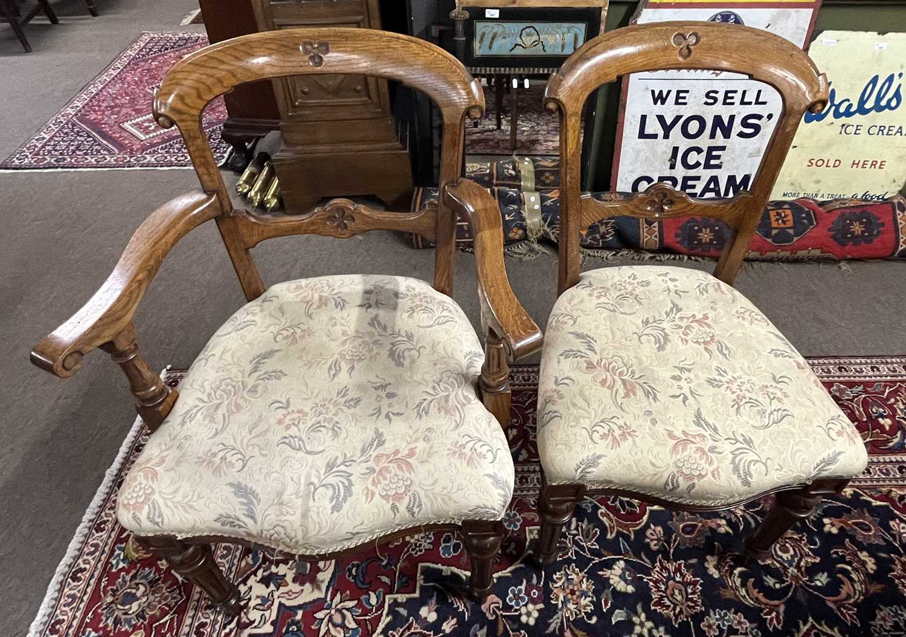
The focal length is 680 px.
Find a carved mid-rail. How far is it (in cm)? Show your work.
Pixel: (335, 222)
Edge pixels: (237, 226), (435, 219)
Size in pixels = sqrt((435 - 237)^2 + (226 - 219)^2) = 198 px
Real size: about 31.3 cm
Distance from the camera = focal length * real size / size in pixels = 680 * 31.3 / 198 = 107.5 cm
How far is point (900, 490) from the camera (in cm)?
129.2
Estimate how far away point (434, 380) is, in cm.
97.2
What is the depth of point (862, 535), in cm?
123.0
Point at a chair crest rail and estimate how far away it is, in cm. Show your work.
Pixel: (311, 60)
Edge pixels: (168, 74), (458, 63)
Size in pixels = sqrt((458 - 168)^2 + (74 - 63)^2) = 290 px
Real size: about 40.6 cm
Distance from the camera = focal length * real size / size in pixels = 680 * 40.6 / 290 = 95.2 cm
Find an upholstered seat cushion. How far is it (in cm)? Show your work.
Pixel: (326, 422)
Edge pixels: (122, 485), (473, 381)
Size in pixels = sqrt((473 - 122)^2 + (485 - 381)^2) = 366 px
Real size: about 49.3 cm
Distance from the camera = focal length * real size / size in pixels = 680 * 49.3 / 366 = 91.6 cm
